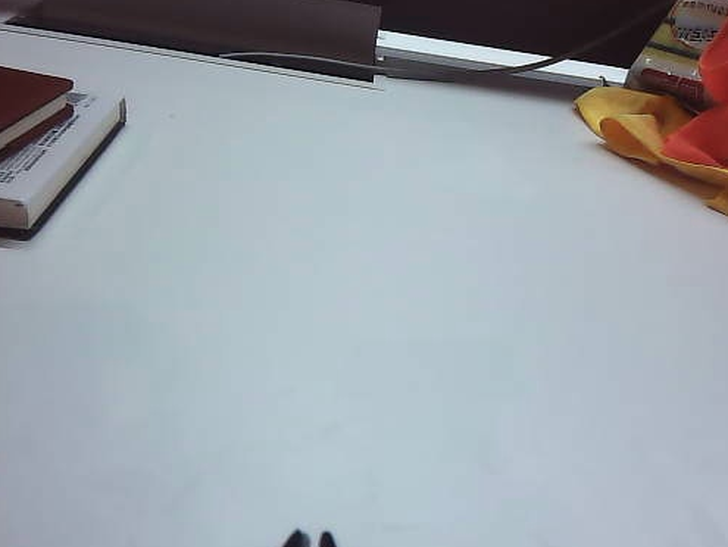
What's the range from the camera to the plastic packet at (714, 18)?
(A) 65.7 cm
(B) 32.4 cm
A
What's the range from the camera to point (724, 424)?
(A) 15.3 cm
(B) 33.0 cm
B
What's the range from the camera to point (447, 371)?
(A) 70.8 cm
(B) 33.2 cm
B
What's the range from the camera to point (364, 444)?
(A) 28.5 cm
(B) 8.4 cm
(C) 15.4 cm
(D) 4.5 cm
A
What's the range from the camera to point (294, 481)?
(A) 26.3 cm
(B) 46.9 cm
A
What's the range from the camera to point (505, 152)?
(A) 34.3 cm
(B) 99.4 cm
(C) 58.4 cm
C
